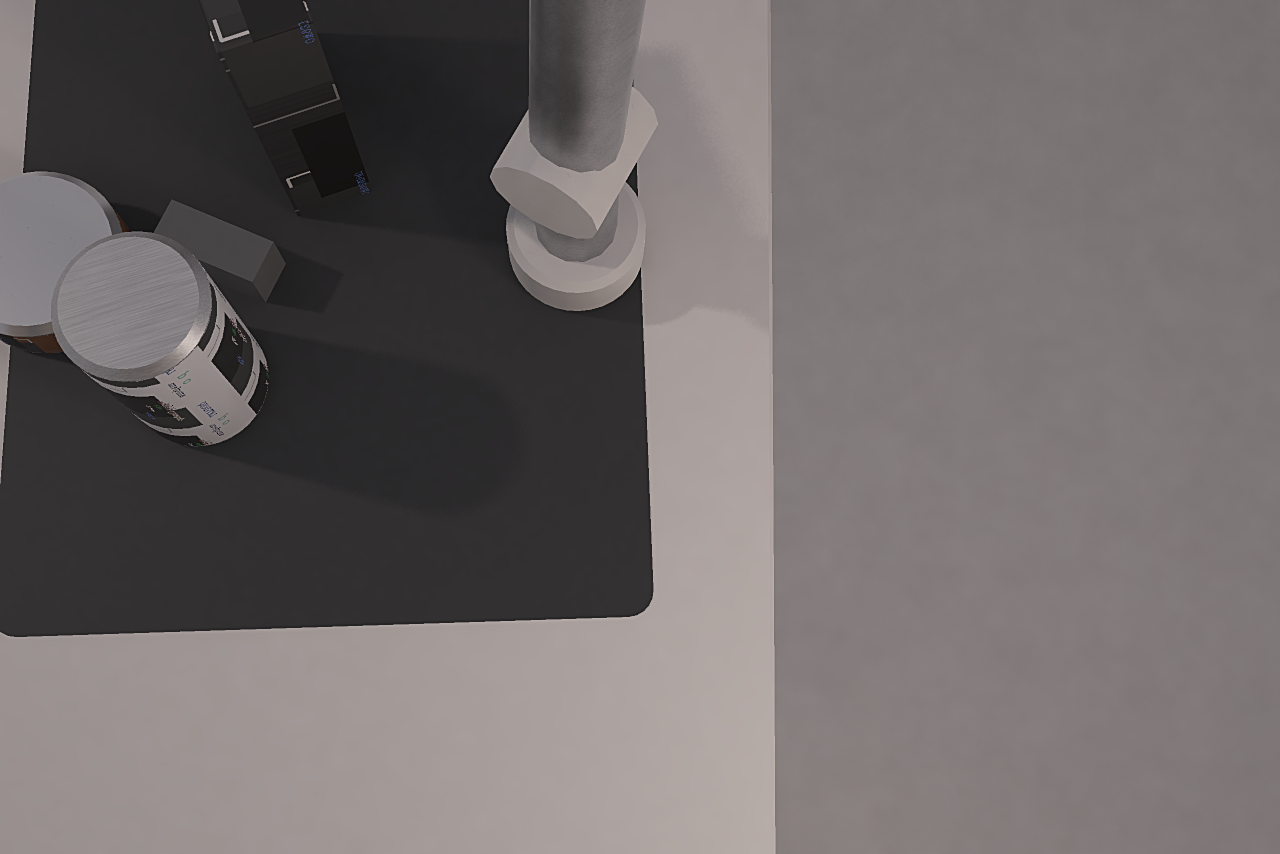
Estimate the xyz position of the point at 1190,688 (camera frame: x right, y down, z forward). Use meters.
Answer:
(0.524, 0.249, 1.388)

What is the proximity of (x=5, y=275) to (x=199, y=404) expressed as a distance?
0.427ft

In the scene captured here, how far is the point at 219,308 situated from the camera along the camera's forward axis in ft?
2.050

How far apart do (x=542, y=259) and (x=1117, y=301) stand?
0.941 meters

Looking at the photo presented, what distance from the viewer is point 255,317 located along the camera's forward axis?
733mm

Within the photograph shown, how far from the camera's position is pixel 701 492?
28.31 inches

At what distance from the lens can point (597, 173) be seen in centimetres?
61.1

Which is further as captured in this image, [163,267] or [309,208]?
[309,208]

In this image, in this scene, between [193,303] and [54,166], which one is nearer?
[193,303]

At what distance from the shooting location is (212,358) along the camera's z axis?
0.629 metres

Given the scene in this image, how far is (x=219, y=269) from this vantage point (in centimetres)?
70.9

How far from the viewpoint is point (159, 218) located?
0.744m

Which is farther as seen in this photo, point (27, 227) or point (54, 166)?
point (54, 166)

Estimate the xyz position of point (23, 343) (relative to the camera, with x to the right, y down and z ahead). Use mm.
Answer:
(-298, -40, 705)

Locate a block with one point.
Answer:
[224,250]

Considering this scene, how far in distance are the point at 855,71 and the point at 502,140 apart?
861mm

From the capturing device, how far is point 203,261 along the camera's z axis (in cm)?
70.7

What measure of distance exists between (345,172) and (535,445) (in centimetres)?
16.4
